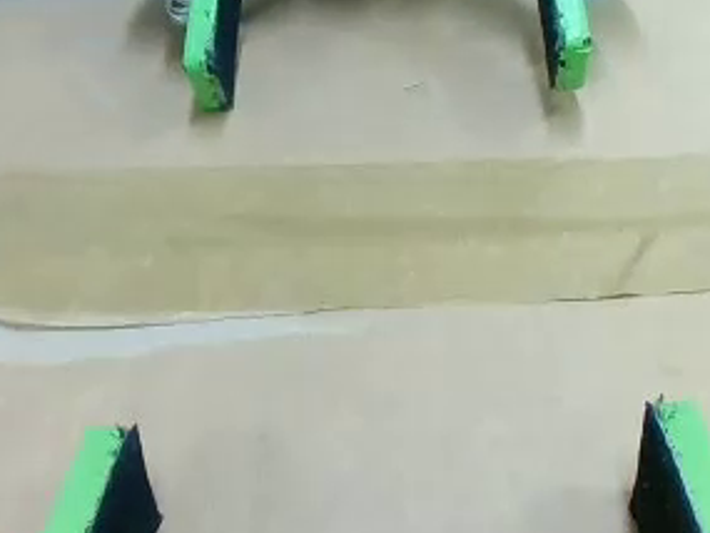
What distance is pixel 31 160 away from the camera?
0.710 ft

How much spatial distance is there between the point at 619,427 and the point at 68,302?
0.114 meters

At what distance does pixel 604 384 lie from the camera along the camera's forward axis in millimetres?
158

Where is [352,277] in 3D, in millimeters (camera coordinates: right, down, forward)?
(0, 2, 189)

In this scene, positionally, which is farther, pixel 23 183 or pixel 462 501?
pixel 23 183

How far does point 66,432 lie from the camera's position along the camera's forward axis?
153 mm

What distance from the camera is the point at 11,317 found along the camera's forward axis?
0.601ft

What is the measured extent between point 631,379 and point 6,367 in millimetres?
121

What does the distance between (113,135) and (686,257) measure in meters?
0.142

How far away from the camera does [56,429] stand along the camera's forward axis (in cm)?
15.3

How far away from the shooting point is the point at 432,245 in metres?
0.196

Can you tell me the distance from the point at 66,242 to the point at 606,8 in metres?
0.168

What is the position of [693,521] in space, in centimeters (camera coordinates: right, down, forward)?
(4.5, 3.4, 11.1)

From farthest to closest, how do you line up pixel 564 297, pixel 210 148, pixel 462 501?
pixel 210 148
pixel 564 297
pixel 462 501

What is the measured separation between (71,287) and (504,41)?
13.6cm

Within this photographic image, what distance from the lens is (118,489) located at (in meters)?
0.124

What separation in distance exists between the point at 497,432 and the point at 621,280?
52mm

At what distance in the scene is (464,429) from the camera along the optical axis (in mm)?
153

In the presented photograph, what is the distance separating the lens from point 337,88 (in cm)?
23.5

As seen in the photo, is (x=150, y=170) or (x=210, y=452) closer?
(x=210, y=452)

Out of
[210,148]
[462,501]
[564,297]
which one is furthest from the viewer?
[210,148]

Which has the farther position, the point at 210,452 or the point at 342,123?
the point at 342,123

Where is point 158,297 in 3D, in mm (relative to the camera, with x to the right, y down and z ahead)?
(-41, 7, 187)
